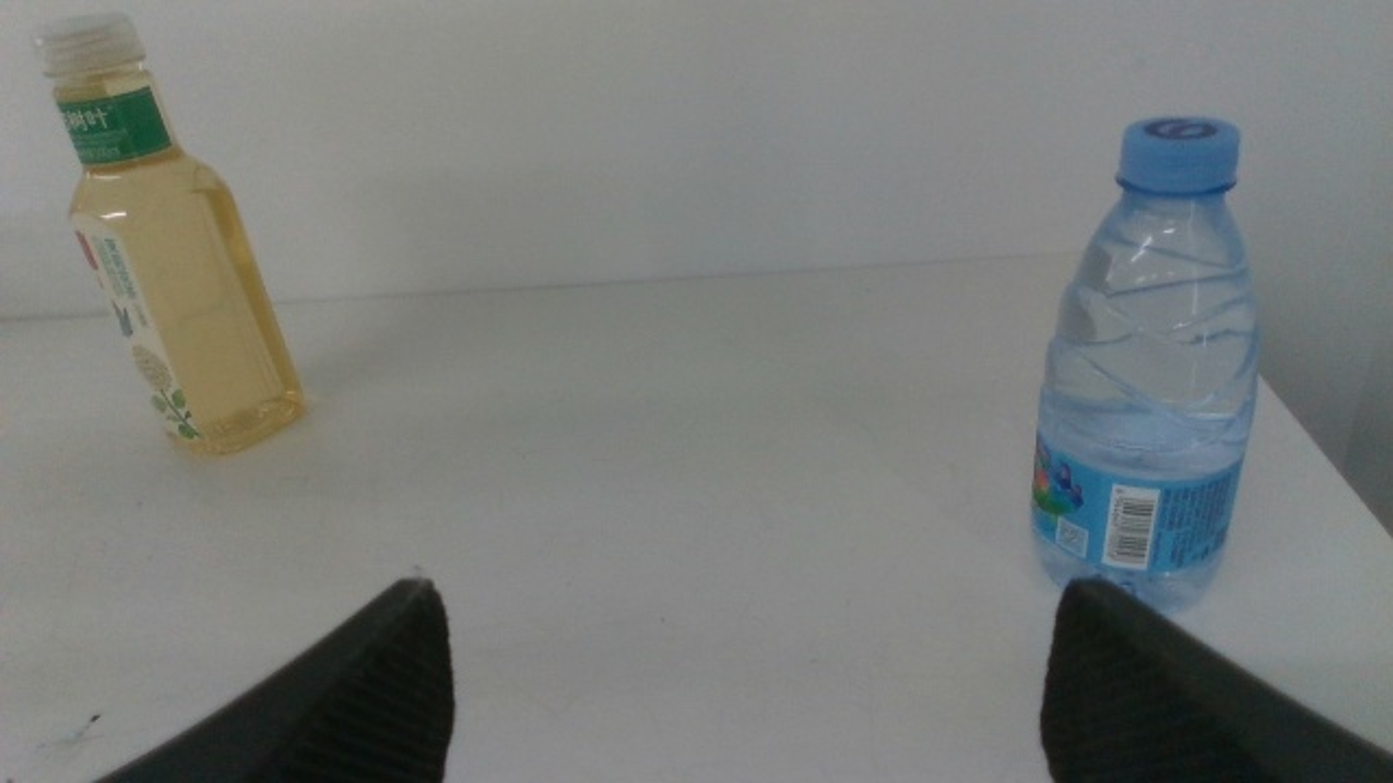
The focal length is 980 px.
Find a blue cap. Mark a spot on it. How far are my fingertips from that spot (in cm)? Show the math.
Where the fingertips would meet: at (742, 661), depth ≈ 11.9 cm
Blue cap: at (1178, 148), depth ≈ 27.1 cm
Ahead = object depth - fingertip depth = 27.1 - 11.9 = 15.2 cm
Right of the fingertips ≈ 12.9 cm
Down from the fingertips ≈ -10.0 cm
Distance = √(ahead² + right² + down²) = √(15.2² + 12.9² + (-10.0)²) = 22.3 cm
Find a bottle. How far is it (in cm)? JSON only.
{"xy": [157, 225], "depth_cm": 44.3}
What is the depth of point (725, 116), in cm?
58.7
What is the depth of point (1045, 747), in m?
0.118
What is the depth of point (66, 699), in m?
0.354
